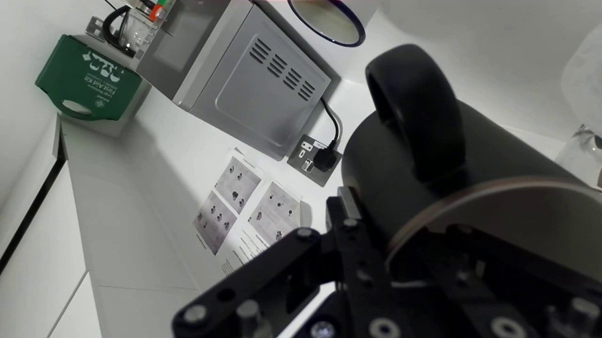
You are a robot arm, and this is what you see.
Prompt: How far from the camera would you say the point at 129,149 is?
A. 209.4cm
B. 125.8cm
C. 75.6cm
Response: B

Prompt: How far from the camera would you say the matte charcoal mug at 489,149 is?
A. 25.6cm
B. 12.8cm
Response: B

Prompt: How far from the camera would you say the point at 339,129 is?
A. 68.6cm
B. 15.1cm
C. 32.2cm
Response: A

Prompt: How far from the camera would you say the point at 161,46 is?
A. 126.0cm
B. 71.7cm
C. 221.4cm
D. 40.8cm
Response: B

